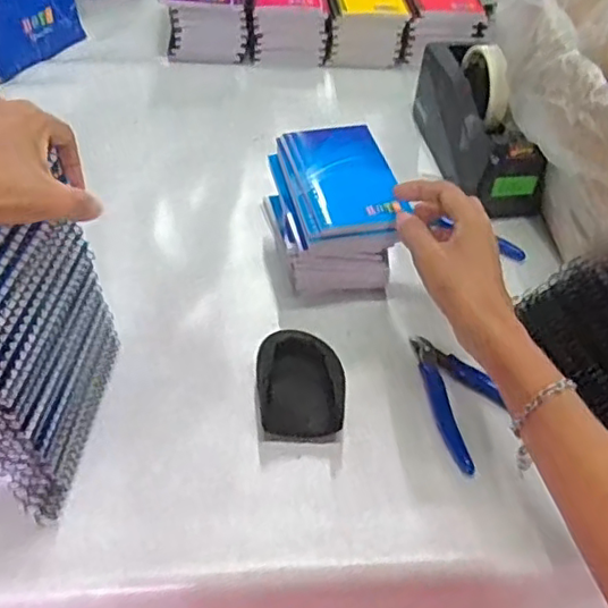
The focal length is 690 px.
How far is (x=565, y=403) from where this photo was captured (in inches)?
16.03

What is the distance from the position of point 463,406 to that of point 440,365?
3.8 centimetres

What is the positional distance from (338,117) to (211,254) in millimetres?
255

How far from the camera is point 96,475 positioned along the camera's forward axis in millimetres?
474

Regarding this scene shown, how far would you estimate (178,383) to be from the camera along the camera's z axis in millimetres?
534

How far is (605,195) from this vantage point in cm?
55.6

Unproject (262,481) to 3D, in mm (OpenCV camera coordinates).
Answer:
(-29, 122, 484)

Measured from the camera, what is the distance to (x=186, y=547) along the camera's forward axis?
17.74 inches

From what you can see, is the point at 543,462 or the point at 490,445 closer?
the point at 543,462

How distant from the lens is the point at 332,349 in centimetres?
54.2

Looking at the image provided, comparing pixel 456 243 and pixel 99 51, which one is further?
pixel 99 51

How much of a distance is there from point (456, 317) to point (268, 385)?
0.495 feet

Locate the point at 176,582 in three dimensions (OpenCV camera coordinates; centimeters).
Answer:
(-8.0, 17.4, 44.3)

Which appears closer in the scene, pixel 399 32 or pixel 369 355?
pixel 369 355

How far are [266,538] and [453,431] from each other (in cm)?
15.7

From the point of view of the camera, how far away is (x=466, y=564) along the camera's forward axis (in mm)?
456

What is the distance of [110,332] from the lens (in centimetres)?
52.4

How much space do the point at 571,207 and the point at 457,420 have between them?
219mm

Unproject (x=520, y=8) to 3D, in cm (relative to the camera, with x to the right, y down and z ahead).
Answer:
(20.0, -27.3, 61.9)

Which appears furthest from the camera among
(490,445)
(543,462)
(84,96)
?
(84,96)

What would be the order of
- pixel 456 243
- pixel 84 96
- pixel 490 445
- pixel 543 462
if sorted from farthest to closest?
1. pixel 84 96
2. pixel 490 445
3. pixel 456 243
4. pixel 543 462

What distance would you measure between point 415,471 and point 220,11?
1.824 ft

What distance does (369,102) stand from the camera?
31.10 inches
